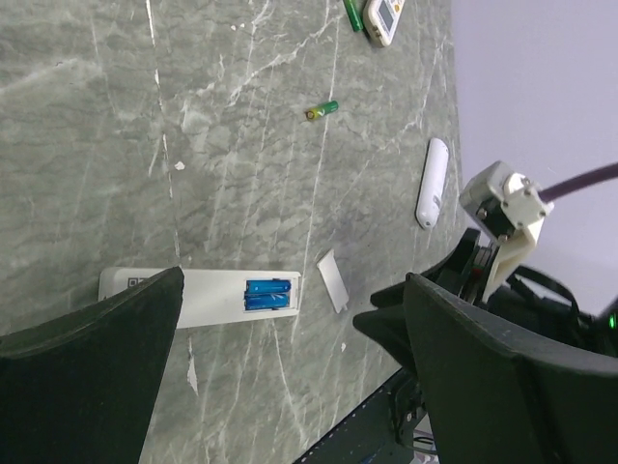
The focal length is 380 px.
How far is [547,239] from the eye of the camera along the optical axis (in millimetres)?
663

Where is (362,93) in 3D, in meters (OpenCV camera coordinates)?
(0.063, -0.161, 0.430)

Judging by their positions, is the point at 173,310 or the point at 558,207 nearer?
the point at 173,310

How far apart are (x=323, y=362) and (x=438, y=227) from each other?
337 mm

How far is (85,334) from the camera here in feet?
0.27

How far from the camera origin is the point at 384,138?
1.533 ft

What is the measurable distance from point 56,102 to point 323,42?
26.3 cm

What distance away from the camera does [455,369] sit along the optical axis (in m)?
0.10

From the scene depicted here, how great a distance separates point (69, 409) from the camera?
75 millimetres

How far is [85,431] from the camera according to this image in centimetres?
8.2

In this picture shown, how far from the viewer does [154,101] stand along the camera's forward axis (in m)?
0.23

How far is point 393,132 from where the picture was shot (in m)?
0.49

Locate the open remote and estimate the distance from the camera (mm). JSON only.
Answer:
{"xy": [208, 295], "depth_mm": 239}

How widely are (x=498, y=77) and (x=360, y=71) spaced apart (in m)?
0.39

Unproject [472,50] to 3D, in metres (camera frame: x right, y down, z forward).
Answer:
(0.307, -0.342, 0.698)

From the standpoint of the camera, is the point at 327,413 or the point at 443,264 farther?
the point at 327,413

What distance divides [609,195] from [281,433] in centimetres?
62.6

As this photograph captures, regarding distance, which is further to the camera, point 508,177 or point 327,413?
point 327,413
